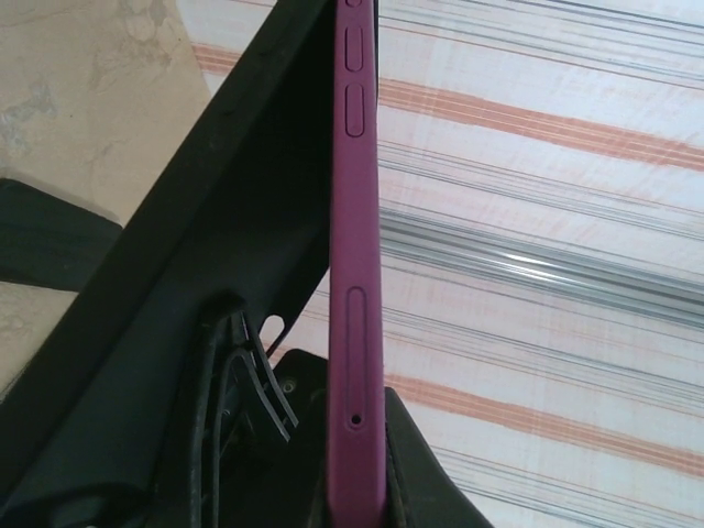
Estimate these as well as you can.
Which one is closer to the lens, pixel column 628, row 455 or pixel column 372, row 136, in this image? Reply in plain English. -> Pixel column 372, row 136, it seems.
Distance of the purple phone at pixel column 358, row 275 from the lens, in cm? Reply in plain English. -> I'd estimate 7.2 centimeters.
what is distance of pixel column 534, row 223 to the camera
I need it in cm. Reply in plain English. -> Looks like 65.2 centimeters.
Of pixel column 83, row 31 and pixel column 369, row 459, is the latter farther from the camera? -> nope
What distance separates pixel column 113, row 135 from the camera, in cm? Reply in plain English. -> The camera is 40.9 centimeters from pixel column 113, row 135.
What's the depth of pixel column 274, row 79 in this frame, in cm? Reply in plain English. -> 9.6 centimeters.
